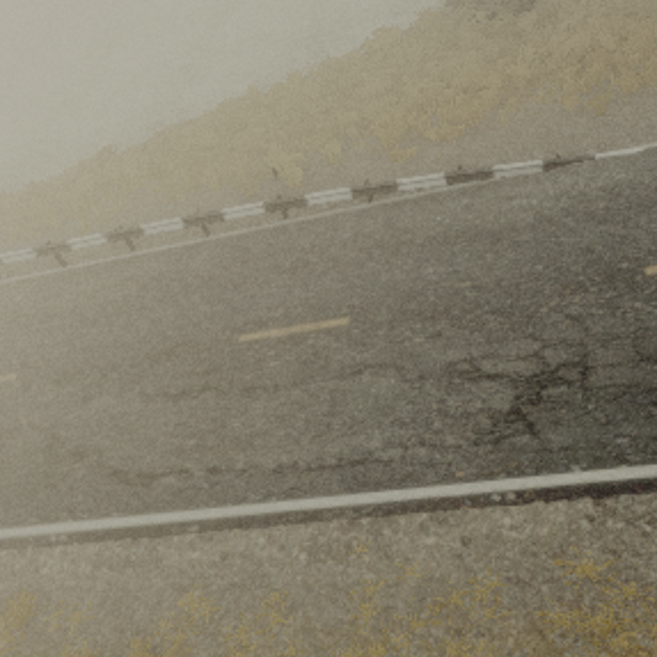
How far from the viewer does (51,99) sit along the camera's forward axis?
2895 cm

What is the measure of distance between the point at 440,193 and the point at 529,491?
730cm

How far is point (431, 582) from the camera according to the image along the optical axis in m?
10.1

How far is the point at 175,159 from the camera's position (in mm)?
20873

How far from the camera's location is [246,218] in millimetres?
17529

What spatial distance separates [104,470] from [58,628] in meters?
2.66

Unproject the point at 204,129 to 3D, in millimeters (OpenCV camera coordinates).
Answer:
(-3688, -5995, 21559)

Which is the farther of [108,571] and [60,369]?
[60,369]

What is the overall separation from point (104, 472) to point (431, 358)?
6081mm

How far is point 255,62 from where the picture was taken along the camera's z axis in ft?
81.3

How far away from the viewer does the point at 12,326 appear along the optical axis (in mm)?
17100

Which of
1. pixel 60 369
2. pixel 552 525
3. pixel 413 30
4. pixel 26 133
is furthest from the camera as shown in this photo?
pixel 26 133

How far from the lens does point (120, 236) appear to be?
56.7ft

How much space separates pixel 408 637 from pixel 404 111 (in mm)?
12806

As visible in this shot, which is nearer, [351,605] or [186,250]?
[351,605]

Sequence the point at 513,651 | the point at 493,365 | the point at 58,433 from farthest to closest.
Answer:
the point at 58,433, the point at 493,365, the point at 513,651

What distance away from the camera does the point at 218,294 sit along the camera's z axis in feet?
50.6

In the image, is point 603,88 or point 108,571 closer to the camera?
point 108,571

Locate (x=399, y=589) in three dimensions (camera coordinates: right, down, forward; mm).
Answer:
(966, 3513, 10182)

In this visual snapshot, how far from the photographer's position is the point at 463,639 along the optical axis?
31.0 feet

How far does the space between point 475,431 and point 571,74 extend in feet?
33.5

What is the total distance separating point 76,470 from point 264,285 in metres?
5.04

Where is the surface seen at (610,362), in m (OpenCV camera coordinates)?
(4.30, 0.49, 11.21)
